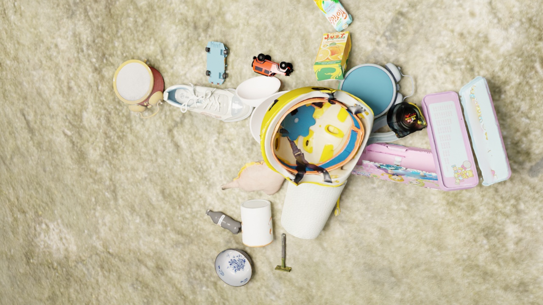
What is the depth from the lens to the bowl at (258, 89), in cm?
95.0
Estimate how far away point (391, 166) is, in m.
0.830
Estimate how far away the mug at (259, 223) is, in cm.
102.9
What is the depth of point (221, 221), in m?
1.072
